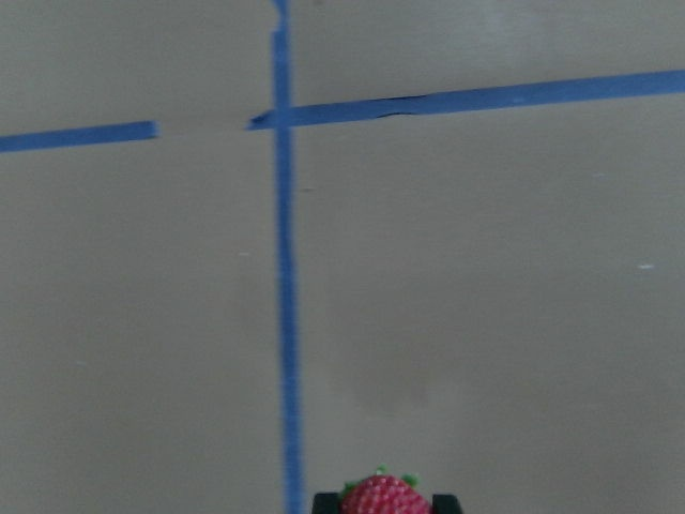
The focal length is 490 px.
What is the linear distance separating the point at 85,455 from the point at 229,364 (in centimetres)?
11.7

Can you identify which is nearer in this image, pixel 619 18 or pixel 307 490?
pixel 619 18

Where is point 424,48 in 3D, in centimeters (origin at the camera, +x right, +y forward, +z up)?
(4.1, 25.3, 10.6)

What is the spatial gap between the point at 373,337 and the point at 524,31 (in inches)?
6.64

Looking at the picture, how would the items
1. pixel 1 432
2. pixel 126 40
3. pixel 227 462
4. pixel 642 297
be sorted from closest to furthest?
pixel 642 297 < pixel 227 462 < pixel 126 40 < pixel 1 432

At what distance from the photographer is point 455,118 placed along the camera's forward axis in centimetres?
24.8

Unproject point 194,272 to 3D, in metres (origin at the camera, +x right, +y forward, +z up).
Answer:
(-0.087, 0.287, -0.010)

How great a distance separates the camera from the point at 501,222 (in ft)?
0.789

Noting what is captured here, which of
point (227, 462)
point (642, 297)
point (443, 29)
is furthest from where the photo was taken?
point (227, 462)

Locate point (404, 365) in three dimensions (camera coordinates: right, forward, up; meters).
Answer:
(0.031, 0.252, -0.056)

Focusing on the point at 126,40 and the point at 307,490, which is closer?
the point at 307,490

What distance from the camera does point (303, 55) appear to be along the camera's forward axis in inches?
10.64

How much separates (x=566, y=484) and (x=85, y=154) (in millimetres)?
326

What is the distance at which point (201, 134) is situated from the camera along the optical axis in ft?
0.940

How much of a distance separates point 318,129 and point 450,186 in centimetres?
7.7

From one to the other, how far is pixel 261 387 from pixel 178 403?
0.055 m

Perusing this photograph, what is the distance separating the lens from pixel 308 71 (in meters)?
0.269

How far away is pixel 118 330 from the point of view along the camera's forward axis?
302 mm

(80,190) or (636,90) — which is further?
(80,190)

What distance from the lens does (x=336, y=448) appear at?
26.0 centimetres

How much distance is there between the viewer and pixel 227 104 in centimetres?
28.2

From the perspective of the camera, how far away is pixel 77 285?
12.28 inches

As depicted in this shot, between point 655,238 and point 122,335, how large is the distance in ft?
0.954
